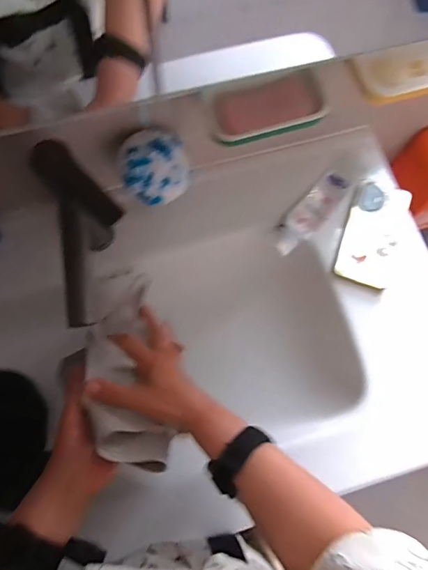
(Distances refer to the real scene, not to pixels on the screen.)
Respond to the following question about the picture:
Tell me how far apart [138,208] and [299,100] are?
258 millimetres

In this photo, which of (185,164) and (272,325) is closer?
(185,164)

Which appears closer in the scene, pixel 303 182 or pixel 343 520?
pixel 343 520

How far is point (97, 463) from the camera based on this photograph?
0.41 metres

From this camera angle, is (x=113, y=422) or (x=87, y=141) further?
(x=87, y=141)

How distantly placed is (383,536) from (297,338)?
33.1cm

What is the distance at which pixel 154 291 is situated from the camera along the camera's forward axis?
614mm

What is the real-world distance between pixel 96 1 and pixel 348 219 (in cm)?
47.2

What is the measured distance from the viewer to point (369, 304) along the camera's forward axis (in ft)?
1.84

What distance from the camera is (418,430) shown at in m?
0.52

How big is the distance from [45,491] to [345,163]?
56.7 cm

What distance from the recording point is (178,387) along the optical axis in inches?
16.13

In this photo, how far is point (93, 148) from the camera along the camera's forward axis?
1.638 feet

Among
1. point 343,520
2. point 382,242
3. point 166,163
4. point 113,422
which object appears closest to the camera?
point 343,520

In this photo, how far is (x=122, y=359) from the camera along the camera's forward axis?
44.6 centimetres

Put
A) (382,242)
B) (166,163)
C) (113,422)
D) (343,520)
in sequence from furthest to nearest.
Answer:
(382,242)
(166,163)
(113,422)
(343,520)

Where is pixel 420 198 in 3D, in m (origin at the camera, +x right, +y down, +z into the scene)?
(0.375, -0.156, 0.727)

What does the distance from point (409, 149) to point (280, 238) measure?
1.159 ft

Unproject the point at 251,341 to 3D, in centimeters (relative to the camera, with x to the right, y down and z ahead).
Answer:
(5.9, 8.8, 62.6)

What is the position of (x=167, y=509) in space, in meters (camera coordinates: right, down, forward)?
(-0.055, 0.267, 0.478)

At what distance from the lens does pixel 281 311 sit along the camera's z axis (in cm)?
61.3

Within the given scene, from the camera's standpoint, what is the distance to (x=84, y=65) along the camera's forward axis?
2.048ft

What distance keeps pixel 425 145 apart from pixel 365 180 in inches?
8.11
